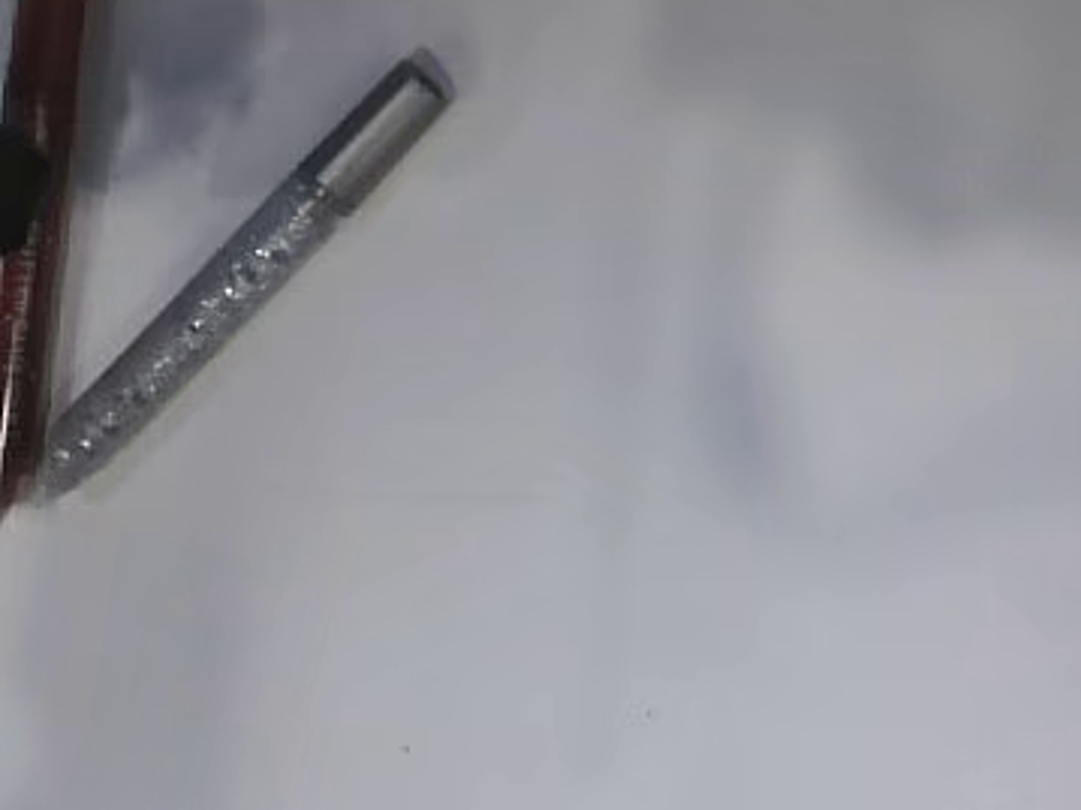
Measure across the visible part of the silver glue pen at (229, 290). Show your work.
Actual size ~ 13.1 cm
Edges: (40, 490), (440, 68)
Size in the image = sqrt((440 - 40)**2 + (490 - 68)**2) = 581 px
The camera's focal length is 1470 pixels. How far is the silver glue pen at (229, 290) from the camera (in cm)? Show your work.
Distance from the camera = focal length * actual size / size in the image = 1470 * 13.1 / 581 = 33.1 cm
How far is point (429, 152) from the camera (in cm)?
31.5
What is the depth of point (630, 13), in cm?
30.1
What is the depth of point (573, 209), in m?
0.310
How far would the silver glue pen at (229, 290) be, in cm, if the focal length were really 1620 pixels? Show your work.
Distance from the camera = focal length * actual size / size in the image = 1620 * 13.1 / 581 = 36.5 cm
